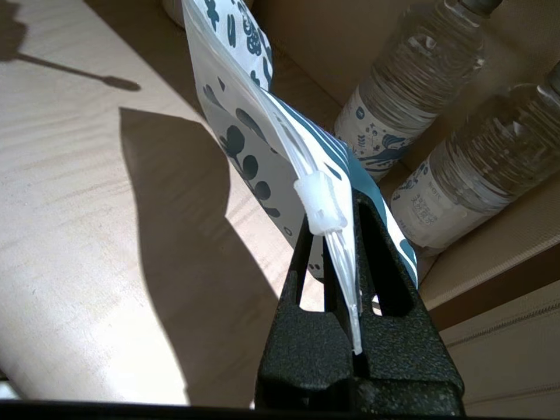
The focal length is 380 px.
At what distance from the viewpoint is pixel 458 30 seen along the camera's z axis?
0.797 ft

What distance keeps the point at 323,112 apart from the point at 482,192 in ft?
0.65

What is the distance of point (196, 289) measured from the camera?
260 mm

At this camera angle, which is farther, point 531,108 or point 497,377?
point 497,377

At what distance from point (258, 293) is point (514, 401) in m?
0.59

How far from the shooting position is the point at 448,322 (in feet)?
0.82

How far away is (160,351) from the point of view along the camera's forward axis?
0.23 metres

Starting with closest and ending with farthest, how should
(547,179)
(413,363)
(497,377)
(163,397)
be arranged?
(413,363), (163,397), (547,179), (497,377)

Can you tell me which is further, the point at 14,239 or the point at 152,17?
the point at 152,17

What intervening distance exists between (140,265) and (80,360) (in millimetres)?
64

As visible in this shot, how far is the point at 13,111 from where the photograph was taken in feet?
0.95

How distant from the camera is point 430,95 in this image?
269 mm

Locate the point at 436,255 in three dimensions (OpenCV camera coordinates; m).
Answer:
(0.146, 0.042, 0.345)

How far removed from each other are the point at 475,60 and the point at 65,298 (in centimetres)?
30.8

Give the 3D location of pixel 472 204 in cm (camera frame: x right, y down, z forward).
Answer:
(14.1, -0.4, 26.7)

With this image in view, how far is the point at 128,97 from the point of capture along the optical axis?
0.33 meters

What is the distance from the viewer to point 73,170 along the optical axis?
278 mm

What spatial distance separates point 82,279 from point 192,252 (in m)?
0.07

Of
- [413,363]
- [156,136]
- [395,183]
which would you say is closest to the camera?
[413,363]

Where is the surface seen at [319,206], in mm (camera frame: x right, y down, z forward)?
(10, -1, 94)

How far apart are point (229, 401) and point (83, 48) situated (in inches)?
12.71

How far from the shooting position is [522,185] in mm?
245

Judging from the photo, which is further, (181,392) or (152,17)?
(152,17)
